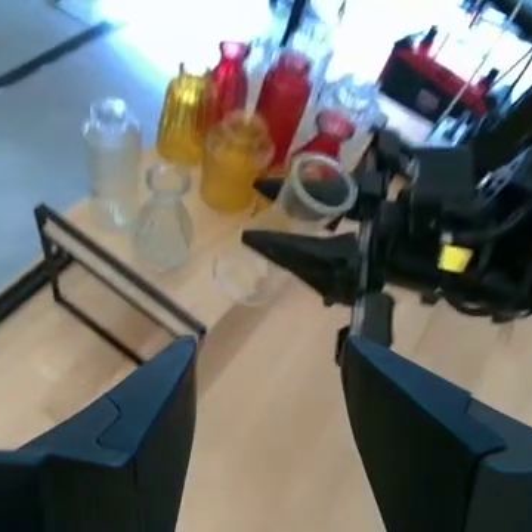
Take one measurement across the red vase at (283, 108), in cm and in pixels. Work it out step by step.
Physical span: about 4.9 cm
Edges: (259, 99), (302, 115)
Span in pixels = sqrt((302 - 259)^2 + (115 - 99)^2) = 46 px
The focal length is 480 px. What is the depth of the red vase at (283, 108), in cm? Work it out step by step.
Depth = focal length * physical span / span in pixels = 480 * 4.9 / 46 = 51.1 cm
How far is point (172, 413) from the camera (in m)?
0.075
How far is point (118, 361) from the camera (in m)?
0.566
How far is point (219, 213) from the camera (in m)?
0.525
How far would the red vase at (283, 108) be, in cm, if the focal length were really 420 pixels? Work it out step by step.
Depth = focal length * physical span / span in pixels = 420 * 4.9 / 46 = 44.7 cm
